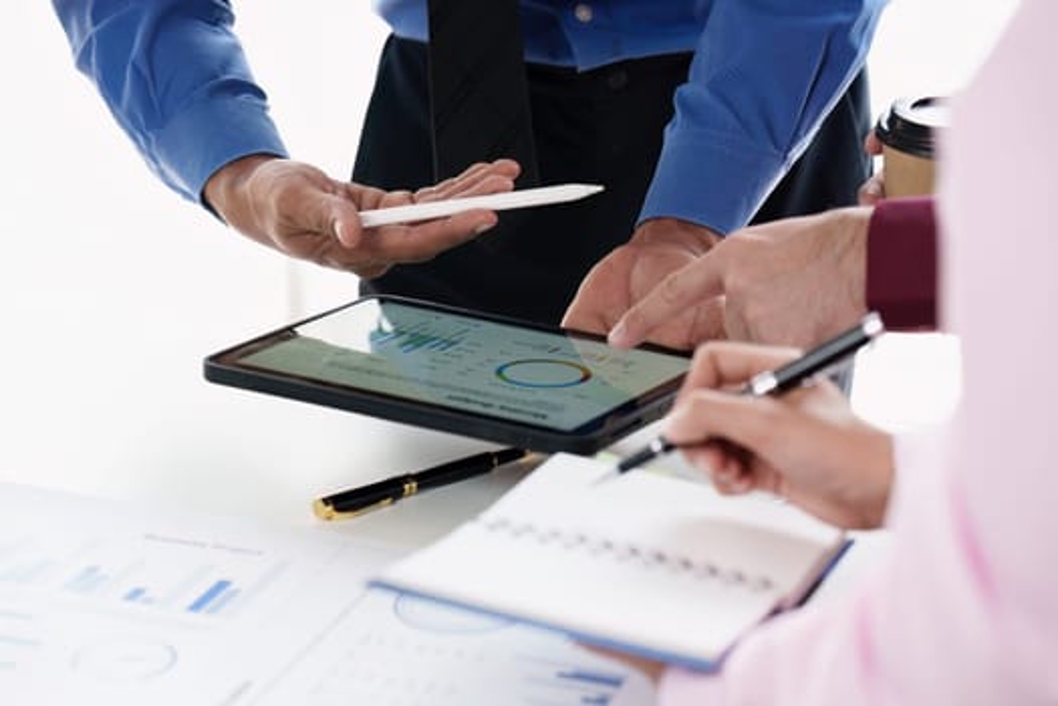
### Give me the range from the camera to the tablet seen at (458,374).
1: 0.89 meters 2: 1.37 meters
2

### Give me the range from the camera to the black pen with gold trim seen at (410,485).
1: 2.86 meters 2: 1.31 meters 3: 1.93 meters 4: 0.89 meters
2

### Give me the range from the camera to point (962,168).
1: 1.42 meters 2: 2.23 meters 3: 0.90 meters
3

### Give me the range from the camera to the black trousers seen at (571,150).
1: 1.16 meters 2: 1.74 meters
2

